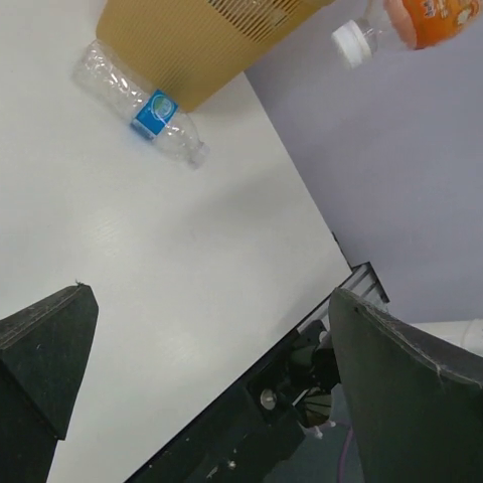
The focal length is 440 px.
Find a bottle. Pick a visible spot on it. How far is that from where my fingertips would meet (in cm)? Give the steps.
Where the fingertips would meet: at (210, 295), depth: about 14.9 cm
Bottle: at (163, 125), depth: about 61.7 cm
Forward = object depth - fingertip depth = 61.7 - 14.9 = 46.8 cm
Right of the fingertips: about -8.1 cm
Down from the fingertips: about -18.8 cm
Total distance = sqrt(forward^2 + right^2 + down^2) = sqrt(46.8^2 + (-8.1)^2 + (-18.8)^2) = 51.1 cm
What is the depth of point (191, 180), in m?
0.69
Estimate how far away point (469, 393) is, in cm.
6.3
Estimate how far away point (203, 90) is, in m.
0.66
